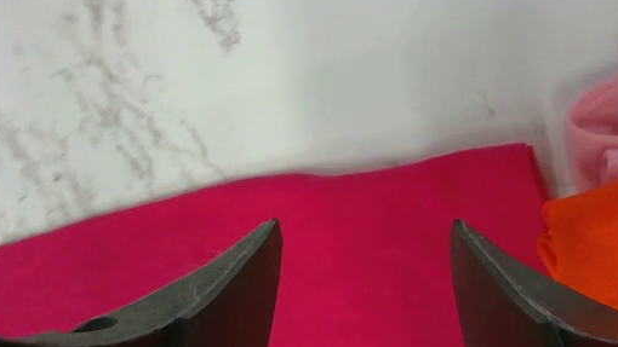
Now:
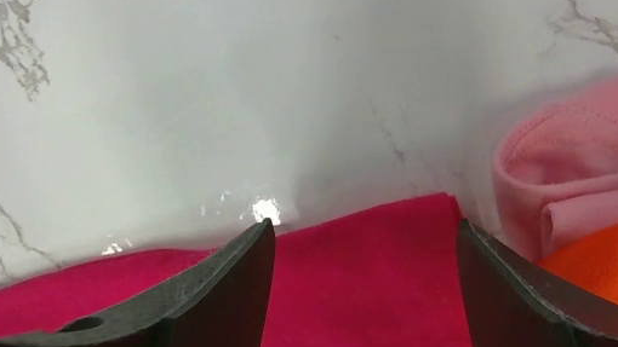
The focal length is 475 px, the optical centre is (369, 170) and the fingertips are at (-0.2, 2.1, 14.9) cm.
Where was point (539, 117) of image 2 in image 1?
[608, 85]
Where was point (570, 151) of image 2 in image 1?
out of view
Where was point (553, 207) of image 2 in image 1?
[610, 152]
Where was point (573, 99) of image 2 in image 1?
out of view
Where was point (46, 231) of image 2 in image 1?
[222, 153]
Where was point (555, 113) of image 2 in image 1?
out of view
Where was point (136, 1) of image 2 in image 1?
out of view
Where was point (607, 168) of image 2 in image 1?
out of view
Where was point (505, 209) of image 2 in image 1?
[572, 153]
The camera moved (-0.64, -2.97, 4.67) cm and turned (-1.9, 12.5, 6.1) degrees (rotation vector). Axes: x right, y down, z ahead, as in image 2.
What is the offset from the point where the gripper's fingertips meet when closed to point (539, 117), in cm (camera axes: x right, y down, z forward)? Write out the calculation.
Same point in image 1: (608, 85)
Lens distortion: small
Corrected for the turn = (608, 85) rotated by (1.9, -12.5, -6.1) degrees = (480, 58)
Shift in x = 480 - 539 = -59 px
Pixels from centre = 480 - 369 = 111 px
Depth = (focal length * move right - pixels from centre * move ahead) / shift = (475 * (-0.64) - 111 * 4.67) / (-59) = (-304 - 518.37) / (-59) = -822.37 / (-59) = 13.9 cm
Right of the camera = (x - centre x) * depth / focal length = (539 - 369) * 13.9 / 475 = 5.0 cm
Down from the camera = (y - centre y) * depth / focal length = (117 - 170) * 13.9 / 475 = -1.6 cm
Offset = (right, down, depth) - fingertips = (5.0, -1.6, 13.9) - (-0.2, 2.1, 14.9) = (5.2, -3.7, -1.0) cm
Between the fingers? no
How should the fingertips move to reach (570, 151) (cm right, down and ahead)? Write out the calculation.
Same point in image 1: out of view, so can't triangulate
Depth by eye ≈ 14.6 cm
Right of the camera = (x - centre x) * depth / focal length = (570 - 369) * 14.6 / 475 = 6.2 cm
Down from the camera = (y - centre y) * depth / focal length = (151 - 170) * 14.6 / 475 = -0.6 cm
Offset = (right, down, depth) - fingertips = (6.2, -0.6, 14.6) - (-0.2, 2.1, 14.9) = (6.4, -2.7, -0.3) cm
Between the fingers? no
